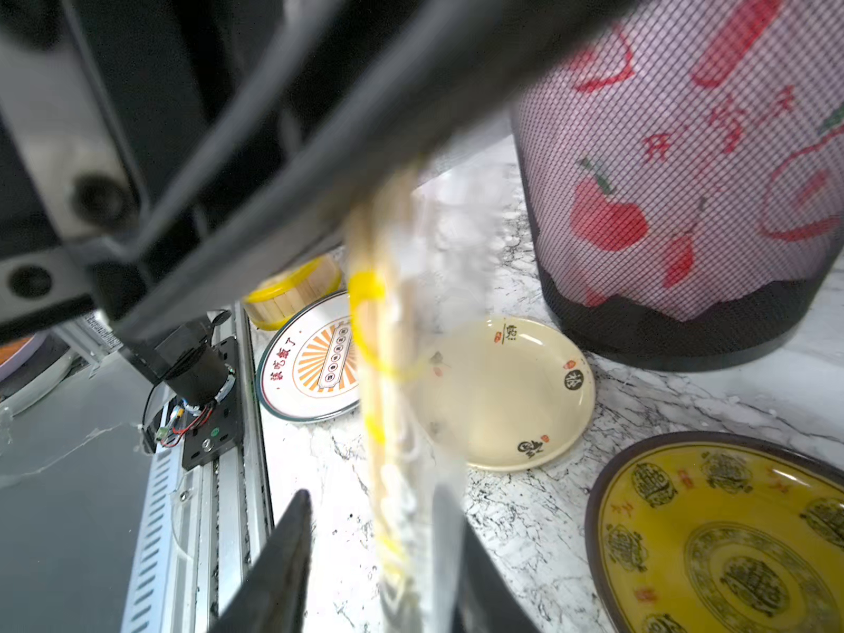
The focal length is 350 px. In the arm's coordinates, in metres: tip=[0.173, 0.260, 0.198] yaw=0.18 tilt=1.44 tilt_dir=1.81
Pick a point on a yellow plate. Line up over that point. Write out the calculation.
Yellow plate: pixel (737, 537)
Going straight down, the gripper lands at: (373, 509)
Gap right in the image ≈ 0.151 m
Gap up in the image ≈ 0.048 m (measured in the arm's xy plane; from this camera angle, the point appears below the landing spot)
Image right, in the arm's axes = (cos(yaw), sin(yaw)) = (cos(0.18), sin(0.18)) = (0.984, 0.179)
Image up, in the arm's axes = (-sin(yaw), cos(yaw)) = (-0.179, 0.984)
Move = gap right · image right + gap up · image up = 0.151 · (0.984, 0.179) + 0.048 · (-0.179, 0.984) = (0.140, 0.074) m
New position = tip + move = (0.173, 0.260) + (0.140, 0.074) = (0.313, 0.334) m
Distance to move = √(0.140² + 0.074²) = 0.158 m
Lined up before the move (within 0.02 m)? 0.158 ≥ 0.02, so no
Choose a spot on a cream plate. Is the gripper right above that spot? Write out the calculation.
Cream plate: pixel (512, 383)
Going straight down, the gripper lands at: (373, 509)
Gap right in the image ≈ 0.068 m
Gap up in the image ≈ 0.181 m
Image right, in the arm's axes = (cos(yaw), sin(yaw)) = (cos(0.18), sin(0.18)) = (0.984, 0.179)
Image up, in the arm's axes = (-sin(yaw), cos(yaw)) = (-0.179, 0.984)
Move = gap right · image right + gap up · image up = 0.068 · (0.984, 0.179) + 0.181 · (-0.179, 0.984) = (0.035, 0.190) m
New position = tip + move = (0.173, 0.260) + (0.035, 0.190) = (0.208, 0.450) m
Distance to move = √(0.035² + 0.190²) = 0.193 m
Lined up (within 0.02 m)? 0.193 ≥ 0.02, so no
